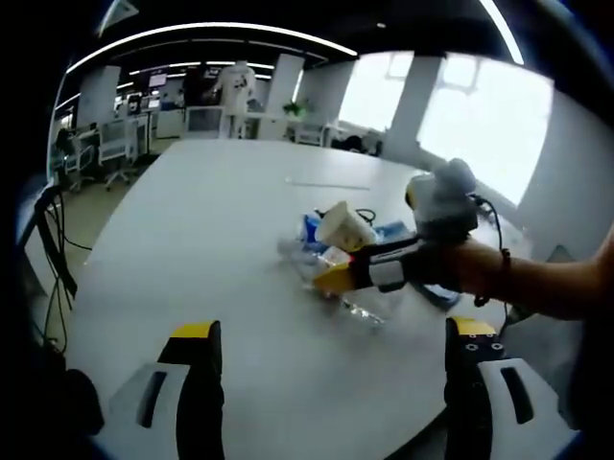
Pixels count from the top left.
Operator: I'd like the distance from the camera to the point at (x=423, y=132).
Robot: Depth: 242 cm.
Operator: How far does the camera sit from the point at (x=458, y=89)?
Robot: Depth: 176 cm.
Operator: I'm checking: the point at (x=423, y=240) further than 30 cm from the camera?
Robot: no
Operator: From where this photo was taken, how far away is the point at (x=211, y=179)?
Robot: Depth: 45 cm.
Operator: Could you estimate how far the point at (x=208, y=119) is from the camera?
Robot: Looks like 157 cm.
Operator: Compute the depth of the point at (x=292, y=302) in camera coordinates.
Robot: Depth: 24 cm.
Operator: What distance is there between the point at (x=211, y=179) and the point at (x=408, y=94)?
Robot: My estimate is 330 cm.
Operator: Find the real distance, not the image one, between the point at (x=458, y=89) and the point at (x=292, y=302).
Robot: Estimated: 311 cm.
